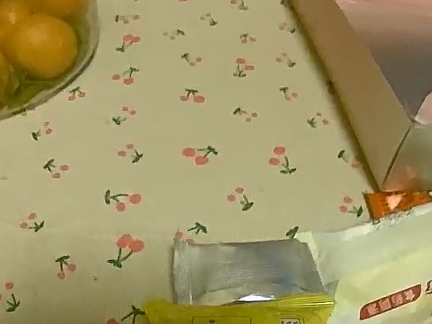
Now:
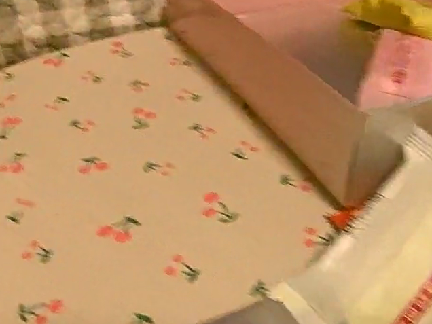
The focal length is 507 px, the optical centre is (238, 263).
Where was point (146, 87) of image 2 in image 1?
[252, 42]
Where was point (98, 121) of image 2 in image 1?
[204, 59]
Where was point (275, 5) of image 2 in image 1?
[383, 0]
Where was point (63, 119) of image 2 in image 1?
[176, 49]
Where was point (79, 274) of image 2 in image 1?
[160, 179]
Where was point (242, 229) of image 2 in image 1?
[295, 182]
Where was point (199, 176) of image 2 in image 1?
[274, 130]
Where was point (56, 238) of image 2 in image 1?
[148, 146]
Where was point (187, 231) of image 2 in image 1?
[253, 171]
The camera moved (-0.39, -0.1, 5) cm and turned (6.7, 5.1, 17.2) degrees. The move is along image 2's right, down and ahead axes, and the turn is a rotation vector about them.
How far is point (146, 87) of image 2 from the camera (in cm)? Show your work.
Match in image 1: (252, 42)
Lens distortion: too large to triangulate
Estimated depth: about 26.8 cm
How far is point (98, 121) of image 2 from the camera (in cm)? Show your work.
Match in image 1: (204, 59)
Lens distortion: too large to triangulate
Estimated depth: about 24.9 cm
